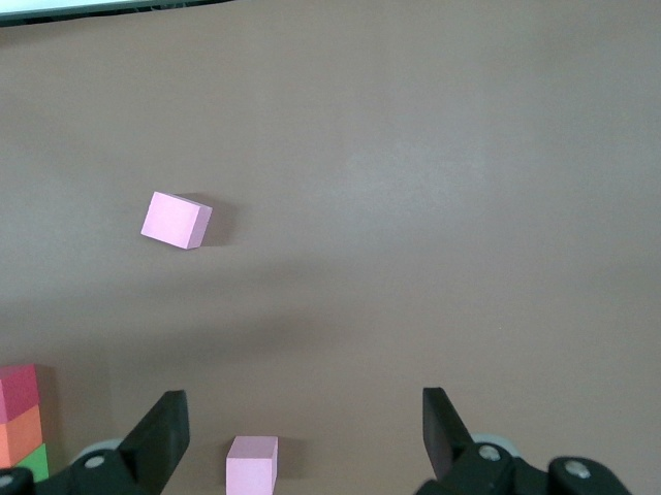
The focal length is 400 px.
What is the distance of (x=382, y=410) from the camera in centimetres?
59.4

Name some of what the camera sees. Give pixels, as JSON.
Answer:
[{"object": "green block", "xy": [33, 461]}]

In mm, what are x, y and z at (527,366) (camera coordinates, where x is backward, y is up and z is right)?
(-589, -175, 288)

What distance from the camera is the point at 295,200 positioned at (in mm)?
574

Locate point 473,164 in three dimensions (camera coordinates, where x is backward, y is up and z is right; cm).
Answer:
(-57.0, 12.1, 20.1)

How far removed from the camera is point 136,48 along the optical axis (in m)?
0.56

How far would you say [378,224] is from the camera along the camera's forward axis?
0.58 m

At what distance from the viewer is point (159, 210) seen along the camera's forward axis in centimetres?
51.4

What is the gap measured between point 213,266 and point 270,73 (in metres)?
0.29

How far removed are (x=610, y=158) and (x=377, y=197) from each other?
13.39 inches

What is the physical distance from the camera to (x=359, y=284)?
22.90 inches

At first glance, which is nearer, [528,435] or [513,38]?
[513,38]

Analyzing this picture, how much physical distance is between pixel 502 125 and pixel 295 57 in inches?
12.15

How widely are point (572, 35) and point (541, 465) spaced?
2.071ft

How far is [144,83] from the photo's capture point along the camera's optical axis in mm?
563

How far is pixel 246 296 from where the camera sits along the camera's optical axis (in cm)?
58.2
